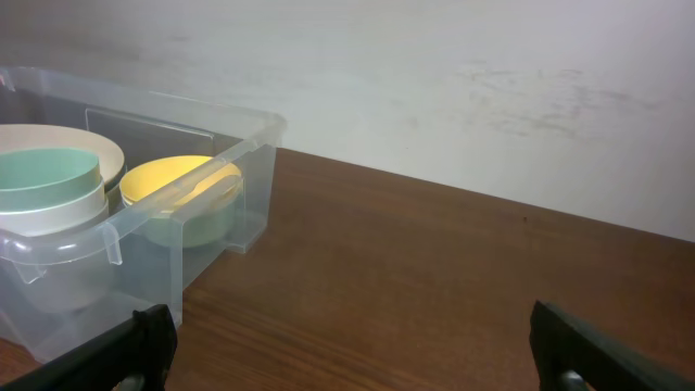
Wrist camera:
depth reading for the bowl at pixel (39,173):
10.6 inches
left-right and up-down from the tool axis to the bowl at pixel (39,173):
Left 9.3 inches, then down 1.0 inches
